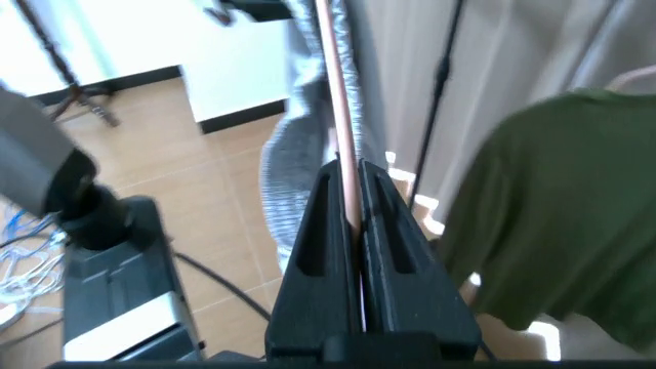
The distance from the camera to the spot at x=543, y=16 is 2.1ft.
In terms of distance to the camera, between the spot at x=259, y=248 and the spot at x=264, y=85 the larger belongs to the spot at x=264, y=85.
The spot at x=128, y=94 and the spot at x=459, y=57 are 7.2ft apart.
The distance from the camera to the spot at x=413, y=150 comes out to 4.1ft.
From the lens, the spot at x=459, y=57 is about 2.9ft away.
